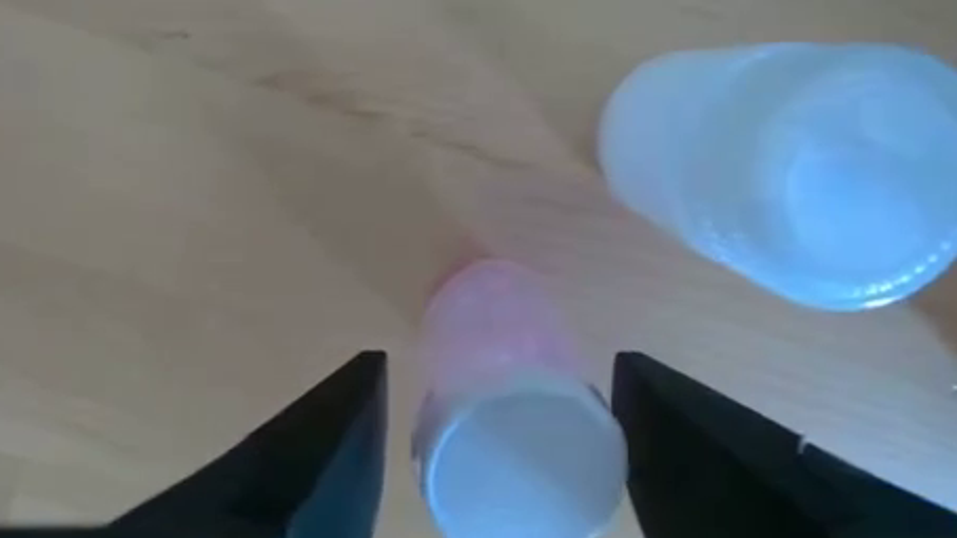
The distance between the camera and the white cap at pixel (523, 473) comes out to 8.7 cm.
The separation between the fingertips and the pink medicine bottle at pixel (502, 433) measures 2.4 cm.
